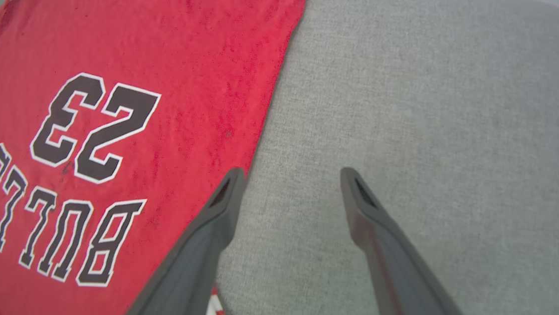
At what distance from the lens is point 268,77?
200 millimetres

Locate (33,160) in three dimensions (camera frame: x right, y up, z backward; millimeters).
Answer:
(-202, -3, -199)

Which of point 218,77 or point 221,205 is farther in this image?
point 218,77

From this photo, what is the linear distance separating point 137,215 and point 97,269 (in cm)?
4.7

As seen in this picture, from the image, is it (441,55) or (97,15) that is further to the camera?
(97,15)

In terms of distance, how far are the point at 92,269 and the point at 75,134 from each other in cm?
10.8

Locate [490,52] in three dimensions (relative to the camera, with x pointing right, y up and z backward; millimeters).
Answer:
(182, 91, -197)

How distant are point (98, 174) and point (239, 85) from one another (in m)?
0.130

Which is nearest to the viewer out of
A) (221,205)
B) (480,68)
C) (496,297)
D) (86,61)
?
(221,205)

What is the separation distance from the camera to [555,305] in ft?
0.479

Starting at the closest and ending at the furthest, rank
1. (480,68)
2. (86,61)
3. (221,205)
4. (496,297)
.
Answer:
(221,205) → (496,297) → (480,68) → (86,61)

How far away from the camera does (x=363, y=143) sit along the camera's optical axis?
18.0 cm

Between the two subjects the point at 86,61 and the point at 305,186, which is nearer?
the point at 305,186

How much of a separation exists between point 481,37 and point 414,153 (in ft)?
0.431

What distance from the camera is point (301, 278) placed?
161 millimetres

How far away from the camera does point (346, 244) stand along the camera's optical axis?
16.4 centimetres

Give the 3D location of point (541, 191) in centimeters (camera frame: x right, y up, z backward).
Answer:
(19.5, -2.5, -16.4)

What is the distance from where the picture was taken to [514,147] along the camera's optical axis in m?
0.173

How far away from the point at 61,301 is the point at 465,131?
0.327m

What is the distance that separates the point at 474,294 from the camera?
151mm

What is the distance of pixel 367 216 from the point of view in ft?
0.264

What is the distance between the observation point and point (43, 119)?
0.208 m

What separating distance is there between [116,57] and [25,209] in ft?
0.476
